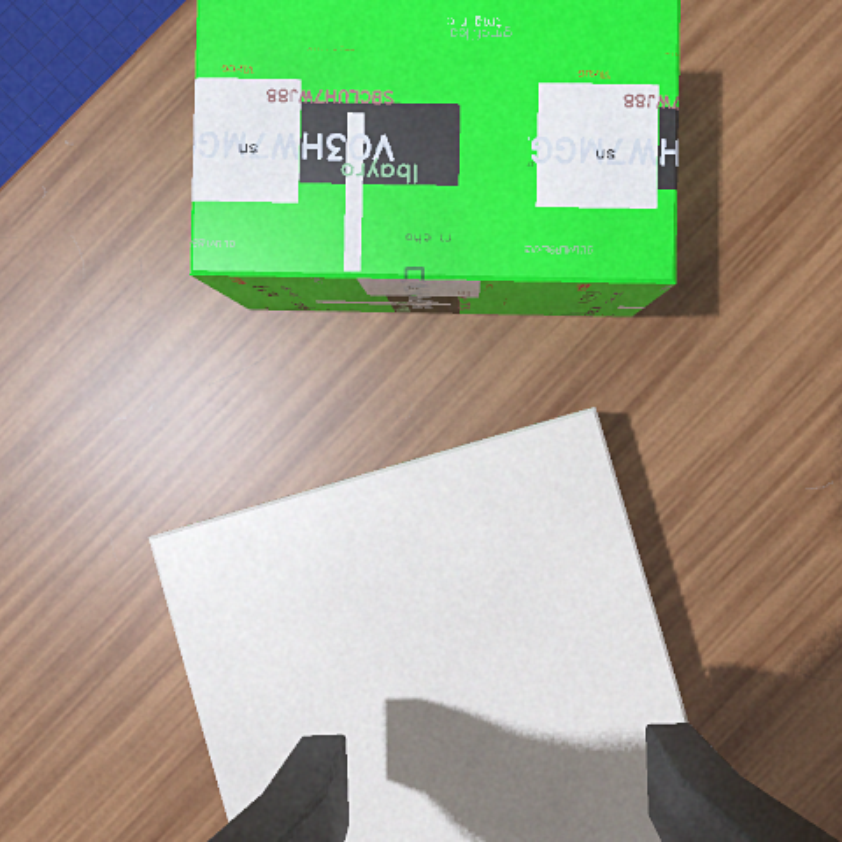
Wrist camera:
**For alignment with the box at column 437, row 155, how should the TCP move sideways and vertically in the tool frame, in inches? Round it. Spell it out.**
left zero inches and up five inches

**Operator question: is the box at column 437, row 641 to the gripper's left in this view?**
yes

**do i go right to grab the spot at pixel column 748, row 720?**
yes

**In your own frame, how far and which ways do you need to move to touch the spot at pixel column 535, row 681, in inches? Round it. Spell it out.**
right zero inches, up zero inches and forward one inch

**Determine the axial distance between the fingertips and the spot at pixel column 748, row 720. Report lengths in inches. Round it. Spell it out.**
two inches

